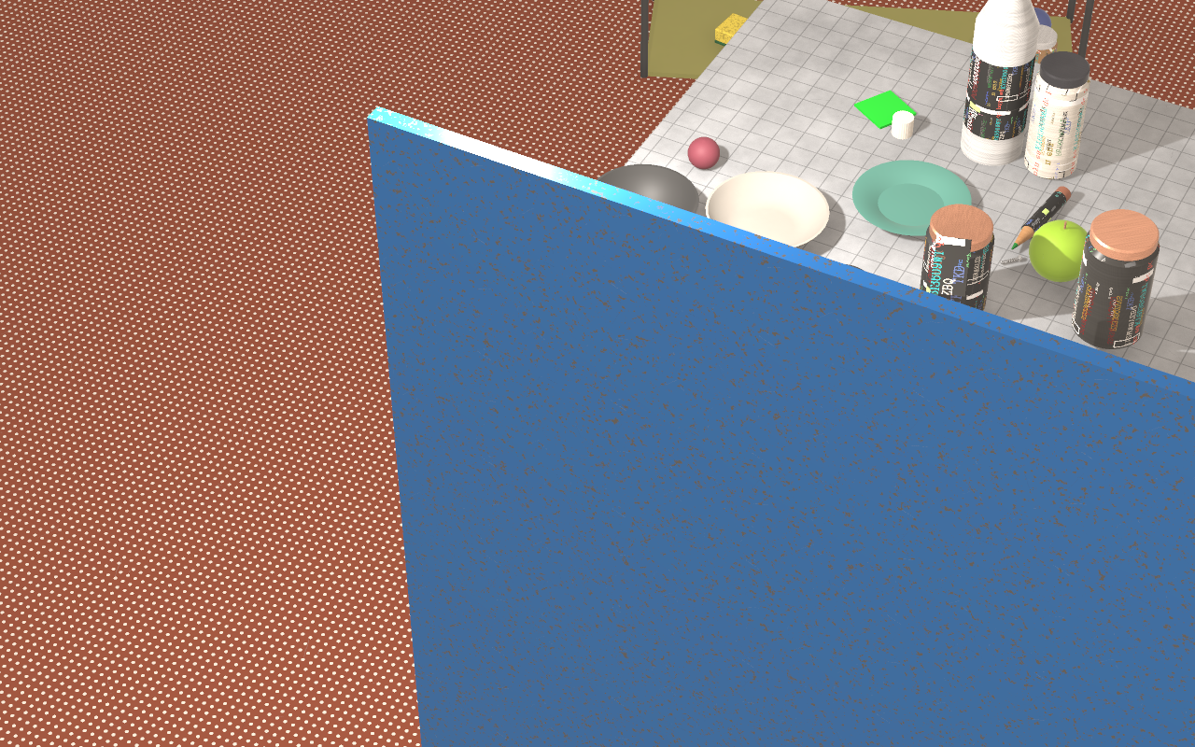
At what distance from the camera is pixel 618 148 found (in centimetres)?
450.5

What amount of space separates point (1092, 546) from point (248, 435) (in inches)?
77.26

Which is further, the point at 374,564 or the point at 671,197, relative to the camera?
the point at 374,564

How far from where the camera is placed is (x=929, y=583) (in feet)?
8.018

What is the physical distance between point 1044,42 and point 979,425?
7.959 ft

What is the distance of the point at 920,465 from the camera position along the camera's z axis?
2.345m

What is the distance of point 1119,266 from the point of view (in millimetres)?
2705

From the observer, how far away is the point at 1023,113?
2.998 meters

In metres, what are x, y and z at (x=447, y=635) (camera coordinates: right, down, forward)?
(-0.177, 0.310, 2.919)

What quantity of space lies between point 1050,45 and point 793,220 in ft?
5.800

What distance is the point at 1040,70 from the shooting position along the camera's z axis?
293.3cm

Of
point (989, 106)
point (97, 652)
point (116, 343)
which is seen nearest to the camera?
point (989, 106)

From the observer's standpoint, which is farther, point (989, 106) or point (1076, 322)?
point (989, 106)

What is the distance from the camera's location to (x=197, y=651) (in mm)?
3648

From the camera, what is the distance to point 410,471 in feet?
9.023

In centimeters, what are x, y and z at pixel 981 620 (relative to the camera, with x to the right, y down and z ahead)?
(38.0, 24.4, 244.1)

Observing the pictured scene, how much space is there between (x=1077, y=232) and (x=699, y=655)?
0.660m
